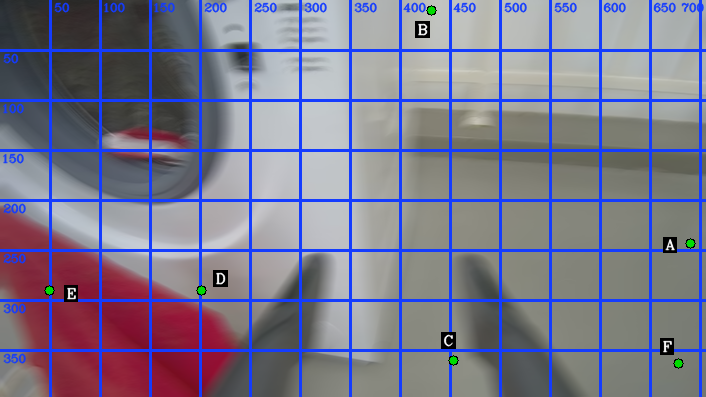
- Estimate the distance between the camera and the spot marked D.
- 0.500 meters
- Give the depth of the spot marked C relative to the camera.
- 0.534 meters
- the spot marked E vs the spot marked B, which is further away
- the spot marked B
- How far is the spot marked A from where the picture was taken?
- 0.711 meters
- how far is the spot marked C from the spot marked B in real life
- 1.078 meters
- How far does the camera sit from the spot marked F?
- 0.475 meters
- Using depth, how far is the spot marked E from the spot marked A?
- 1.178 meters
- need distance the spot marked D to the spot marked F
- 0.808 meters
